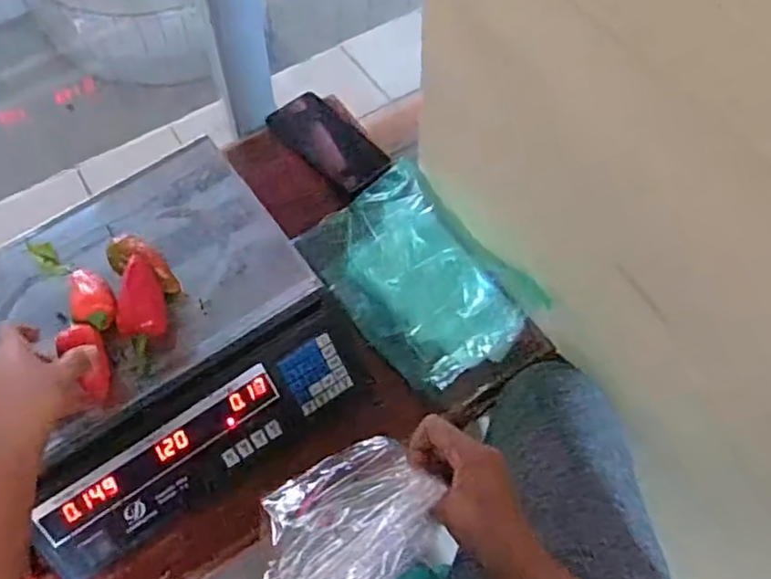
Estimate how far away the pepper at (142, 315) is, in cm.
57.6
